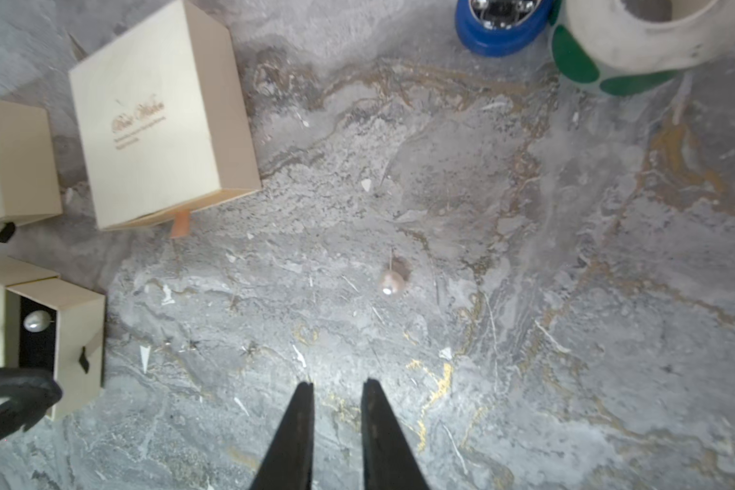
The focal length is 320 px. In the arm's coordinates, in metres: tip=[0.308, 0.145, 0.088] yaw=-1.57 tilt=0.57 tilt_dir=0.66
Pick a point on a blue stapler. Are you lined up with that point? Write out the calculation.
Blue stapler: at (497, 26)
Going straight down, the gripper lands at: (397, 319)
Error right in the picture ≈ 0.044 m
Error up in the picture ≈ 0.125 m
Picture right, in the arm's axes = (cos(yaw), sin(yaw)) = (cos(-1.57), sin(-1.57)) = (0.001, -1.000)
Picture up, in the arm's axes = (-sin(yaw), cos(yaw)) = (1.000, 0.001)
Move = error right × picture right + error up × picture up = 0.044 × (0.001, -1.000) + 0.125 × (1.000, 0.001) = (0.125, -0.044) m
Goal = tip + move = (0.308, 0.145) + (0.125, -0.044) = (0.433, 0.101) m
Length of the move = √(0.125² + (-0.044)²) = 0.133 m
Lined up (within 0.02 m)? 0.133 ≥ 0.02, so no
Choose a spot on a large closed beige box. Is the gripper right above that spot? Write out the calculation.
Large closed beige box: at (162, 115)
Going straight down, the gripper lands at: (397, 319)
Error right in the picture ≈ -0.118 m
Error up in the picture ≈ 0.097 m
Picture right, in the arm's axes = (cos(yaw), sin(yaw)) = (cos(-1.57), sin(-1.57)) = (0.001, -1.000)
Picture up, in the arm's axes = (-sin(yaw), cos(yaw)) = (1.000, 0.001)
Move = error right × picture right + error up × picture up = -0.118 × (0.001, -1.000) + 0.097 × (1.000, 0.001) = (0.097, 0.118) m
Goal = tip + move = (0.308, 0.145) + (0.097, 0.118) = (0.405, 0.263) m
Length of the move = √(0.097² + 0.118²) = 0.153 m
Lined up (within 0.02 m)? 0.153 ≥ 0.02, so no
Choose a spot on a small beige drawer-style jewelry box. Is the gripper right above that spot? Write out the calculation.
Small beige drawer-style jewelry box: at (78, 327)
Going straight down, the gripper lands at: (397, 319)
Error right in the picture ≈ -0.218 m
Error up in the picture ≈ -0.027 m
Picture right, in the arm's axes = (cos(yaw), sin(yaw)) = (cos(-1.57), sin(-1.57)) = (0.001, -1.000)
Picture up, in the arm's axes = (-sin(yaw), cos(yaw)) = (1.000, 0.001)
Move = error right × picture right + error up × picture up = -0.218 × (0.001, -1.000) + (-0.027) × (1.000, 0.001) = (-0.027, 0.218) m
Goal = tip + move = (0.308, 0.145) + (-0.027, 0.218) = (0.281, 0.363) m
Length of the move = √((-0.027)² + 0.218²) = 0.220 m
Lined up (within 0.02 m)? 0.220 ≥ 0.02, so no
